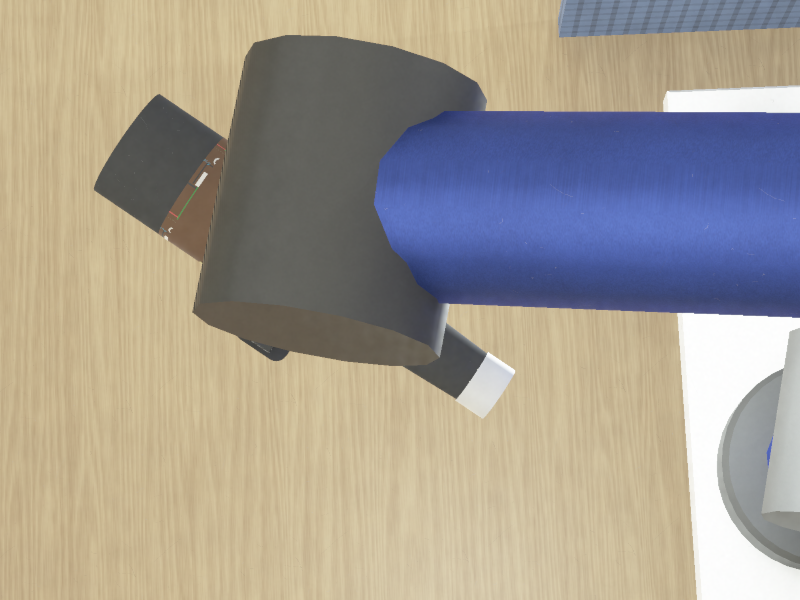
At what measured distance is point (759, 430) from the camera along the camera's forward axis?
4.866 ft

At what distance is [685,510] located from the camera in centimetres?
226.0

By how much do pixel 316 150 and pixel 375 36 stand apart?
4.805 feet

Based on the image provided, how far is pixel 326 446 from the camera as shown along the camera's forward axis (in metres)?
2.27

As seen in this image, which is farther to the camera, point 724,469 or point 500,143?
point 724,469

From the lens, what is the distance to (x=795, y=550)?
1.47 m

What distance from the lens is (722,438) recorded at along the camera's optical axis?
150.0cm

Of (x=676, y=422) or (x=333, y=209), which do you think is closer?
(x=333, y=209)

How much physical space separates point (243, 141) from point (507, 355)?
1.37 metres

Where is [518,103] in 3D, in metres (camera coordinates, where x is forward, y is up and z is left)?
(2.344, 0.200, -0.120)

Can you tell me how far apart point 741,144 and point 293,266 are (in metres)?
0.18

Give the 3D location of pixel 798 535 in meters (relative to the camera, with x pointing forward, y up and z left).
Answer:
(1.469, -0.150, -0.254)

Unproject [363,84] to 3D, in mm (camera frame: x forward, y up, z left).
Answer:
(916, 86, 14)

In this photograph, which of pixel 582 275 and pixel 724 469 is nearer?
pixel 582 275

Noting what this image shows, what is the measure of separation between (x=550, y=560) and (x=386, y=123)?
1383mm

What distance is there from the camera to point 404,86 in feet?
3.02

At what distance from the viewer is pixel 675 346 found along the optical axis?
90.26 inches

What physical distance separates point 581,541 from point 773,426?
0.79 meters

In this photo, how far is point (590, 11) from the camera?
2282 mm

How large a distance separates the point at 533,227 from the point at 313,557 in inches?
55.25

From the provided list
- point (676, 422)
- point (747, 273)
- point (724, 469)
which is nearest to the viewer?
point (747, 273)

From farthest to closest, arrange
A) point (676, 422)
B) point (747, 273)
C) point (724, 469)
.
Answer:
point (676, 422)
point (724, 469)
point (747, 273)

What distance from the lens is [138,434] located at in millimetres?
2277
